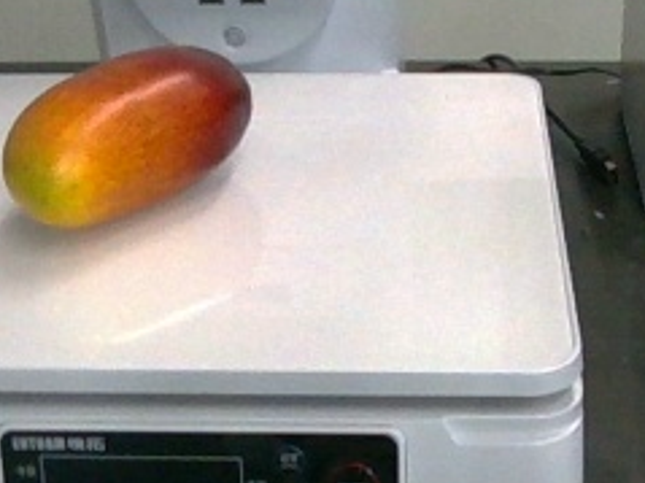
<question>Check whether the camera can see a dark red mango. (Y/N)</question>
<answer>Y</answer>
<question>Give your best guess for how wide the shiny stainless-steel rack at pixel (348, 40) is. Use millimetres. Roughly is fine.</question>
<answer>not in frame</answer>
